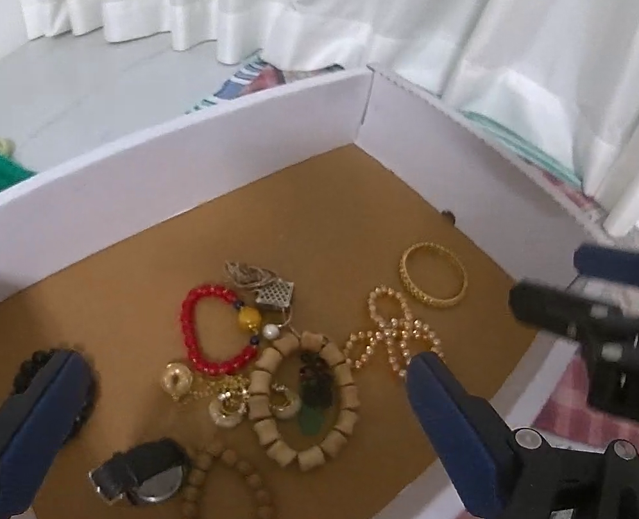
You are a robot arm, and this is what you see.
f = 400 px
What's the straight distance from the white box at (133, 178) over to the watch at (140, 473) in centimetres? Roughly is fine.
Roughly 21cm
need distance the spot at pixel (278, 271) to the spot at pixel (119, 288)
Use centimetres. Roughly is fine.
Roughly 13cm
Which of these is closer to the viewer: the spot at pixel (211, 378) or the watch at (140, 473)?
The watch at (140, 473)
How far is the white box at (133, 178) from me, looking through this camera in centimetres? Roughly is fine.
Roughly 27cm
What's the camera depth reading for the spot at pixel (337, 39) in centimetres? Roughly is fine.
Roughly 51cm
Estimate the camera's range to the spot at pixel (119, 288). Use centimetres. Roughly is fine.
Roughly 28cm
